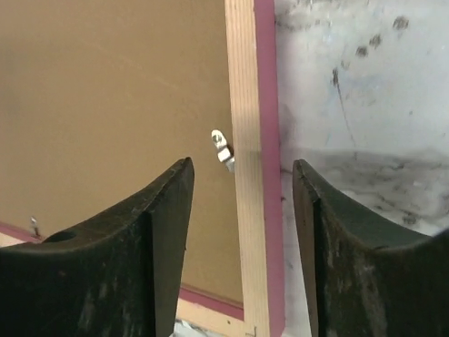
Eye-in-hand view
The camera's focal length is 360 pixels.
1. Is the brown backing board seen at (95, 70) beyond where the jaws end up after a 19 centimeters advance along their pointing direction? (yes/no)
No
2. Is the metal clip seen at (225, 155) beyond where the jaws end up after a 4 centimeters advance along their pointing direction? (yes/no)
No
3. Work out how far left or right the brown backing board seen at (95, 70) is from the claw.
Around 9.5 centimeters to the left.
